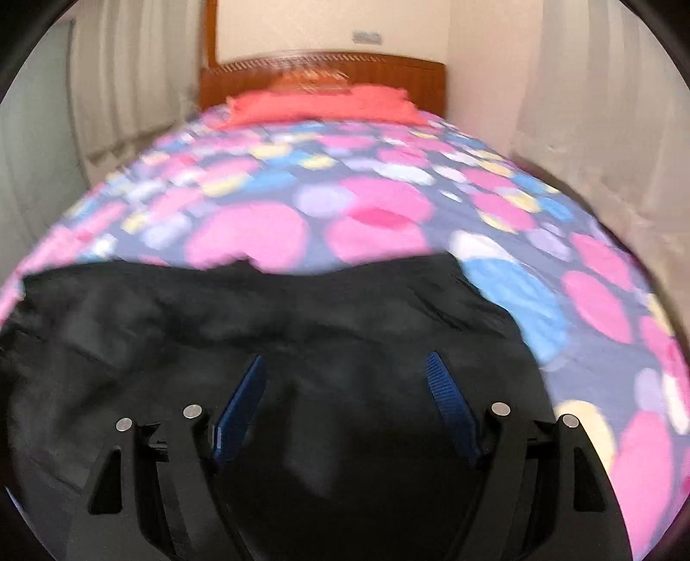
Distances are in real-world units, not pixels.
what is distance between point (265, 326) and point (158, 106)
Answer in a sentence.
They're about 74.4 inches apart.
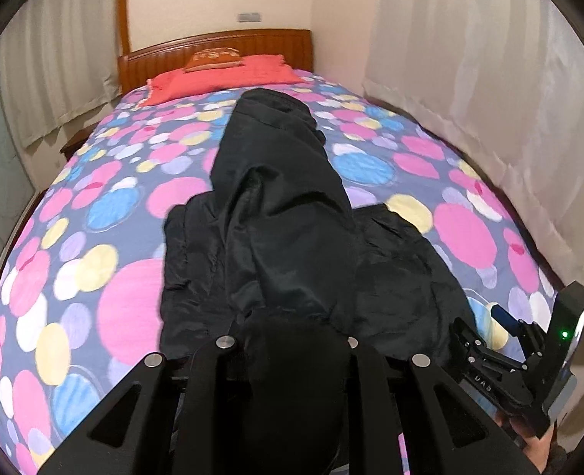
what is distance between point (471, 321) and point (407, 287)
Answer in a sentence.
They're about 4.2 inches apart.
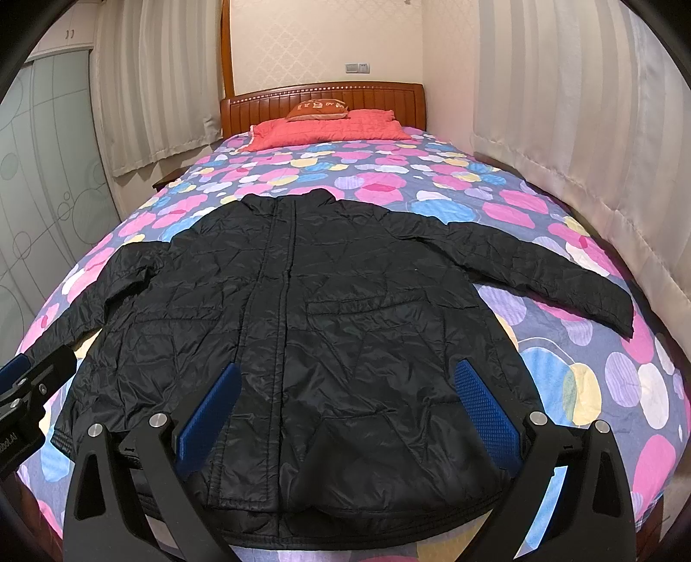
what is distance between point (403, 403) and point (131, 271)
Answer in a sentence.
They're about 17.2 inches apart.
